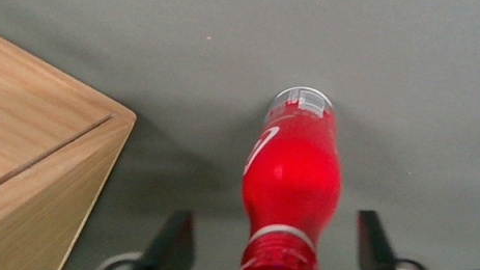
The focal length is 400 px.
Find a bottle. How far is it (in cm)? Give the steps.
Location: (291, 183)
Opposite edges: (245, 204), (335, 208)
Span in the image = √((335 - 245)² + (208 - 204)²) = 90 px
True span ≈ 4.3 cm
Depth = focal length × true span / span in the image = 400 × 4.3 / 90 = 19.1 cm
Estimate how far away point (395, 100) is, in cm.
30.7
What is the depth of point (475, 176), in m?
0.32
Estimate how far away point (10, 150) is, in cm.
20.8
